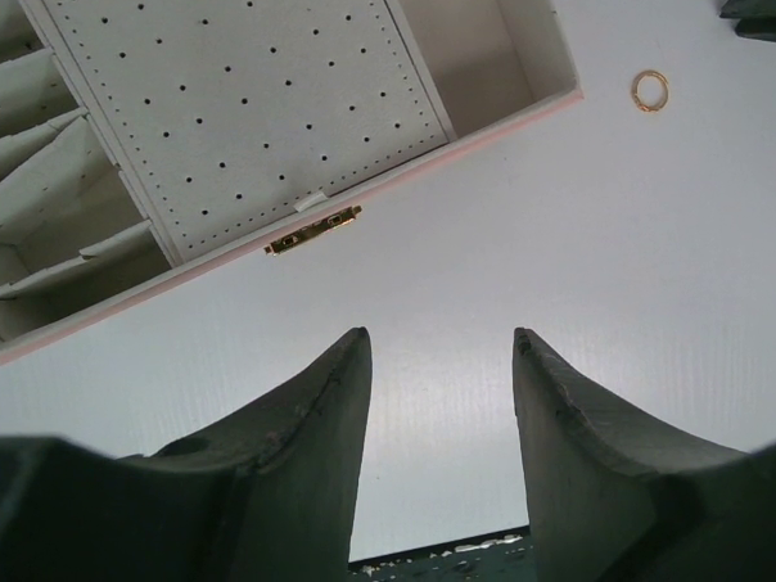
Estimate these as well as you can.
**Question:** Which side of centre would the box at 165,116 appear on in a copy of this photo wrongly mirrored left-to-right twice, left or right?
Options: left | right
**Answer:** left

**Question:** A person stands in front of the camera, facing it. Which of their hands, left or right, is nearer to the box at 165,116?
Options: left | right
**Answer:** right

